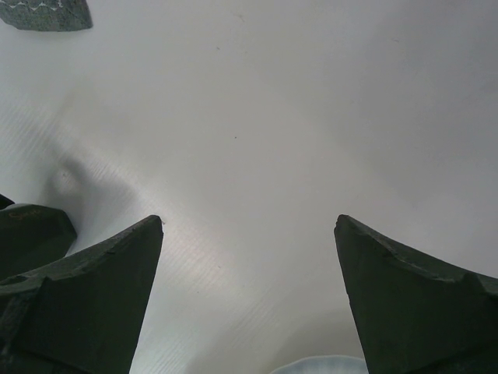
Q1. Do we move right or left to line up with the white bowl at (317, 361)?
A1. Right

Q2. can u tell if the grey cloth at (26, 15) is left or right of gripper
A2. Left

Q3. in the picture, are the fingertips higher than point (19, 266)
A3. Yes

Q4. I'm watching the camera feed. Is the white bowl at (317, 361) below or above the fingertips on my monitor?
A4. Below

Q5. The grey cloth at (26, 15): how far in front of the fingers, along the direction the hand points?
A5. About 0.227 metres

